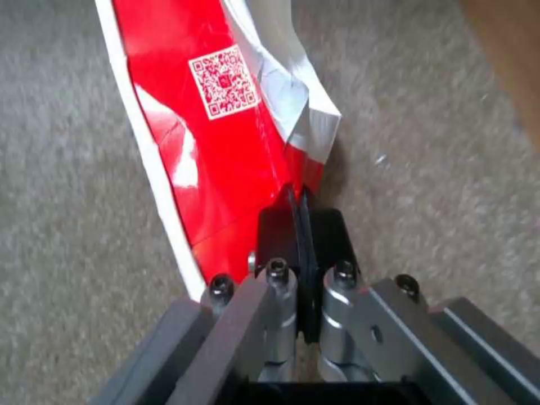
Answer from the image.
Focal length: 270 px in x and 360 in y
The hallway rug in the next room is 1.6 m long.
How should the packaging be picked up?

Pinch it gently by an edge, since it looks thin and easily crumpled.

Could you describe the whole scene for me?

A robotic gripper reaches in from the bottom of the view, its dark jaws closed on or right beside the edge of a shiny red and white wrapper or packet. The packet has a square QR code printed on it and a crumpled, whitish end. Below it is a speckled grey-brown surface that looks like carpet, with a brown strip in the upper right corner.

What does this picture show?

It shows a gripper with black fingertips at the edge of a glossy red and white packet over a speckled grey-brown surface.

What's the camera's distance to pixel (143, 245)? Reply in plain English.

15.8cm from the camera.

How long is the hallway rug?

1.6 m

Could you estimate how far pixel (160, 252) is from the camera? Reply in plain English.

Its depth is about 15.6cm.

From where this photo was taken, how far away is the red wrapper @ (214, 140)? Reply in plain English.

About 13.2cm.

